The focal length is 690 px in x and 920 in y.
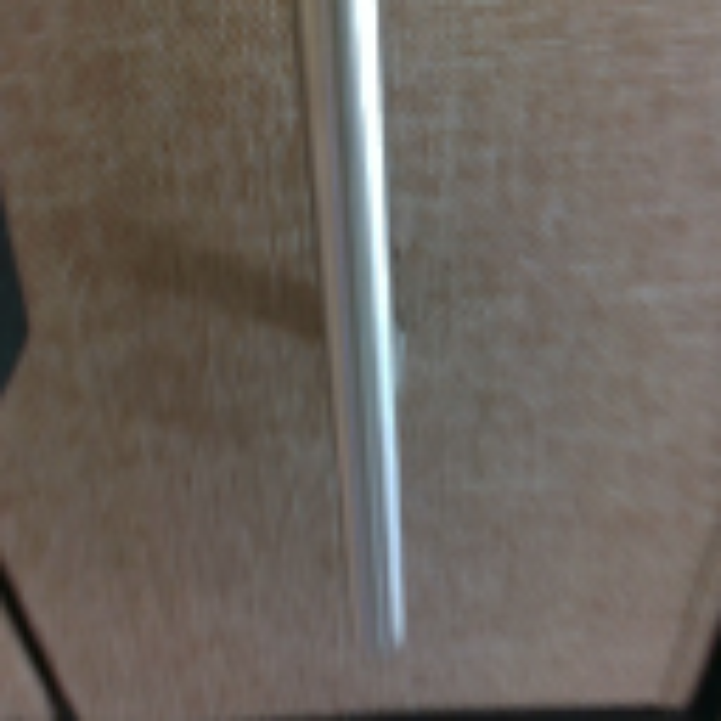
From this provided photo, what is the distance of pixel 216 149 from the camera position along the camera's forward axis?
0.130m

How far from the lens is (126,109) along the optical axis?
12.6 centimetres

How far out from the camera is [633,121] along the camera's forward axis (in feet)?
0.422

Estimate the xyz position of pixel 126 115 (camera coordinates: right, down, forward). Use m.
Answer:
(-0.042, -0.033, 0.127)

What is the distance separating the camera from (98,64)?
122mm

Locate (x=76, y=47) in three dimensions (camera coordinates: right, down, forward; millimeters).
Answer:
(-49, -40, 121)

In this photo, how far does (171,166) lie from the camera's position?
0.131m

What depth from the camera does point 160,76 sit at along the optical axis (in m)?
0.124

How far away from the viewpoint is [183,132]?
0.422 feet

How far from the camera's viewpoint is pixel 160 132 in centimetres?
12.8

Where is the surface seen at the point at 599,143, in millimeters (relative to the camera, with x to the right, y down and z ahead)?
(44, -30, 130)

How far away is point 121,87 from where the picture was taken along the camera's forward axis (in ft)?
0.408
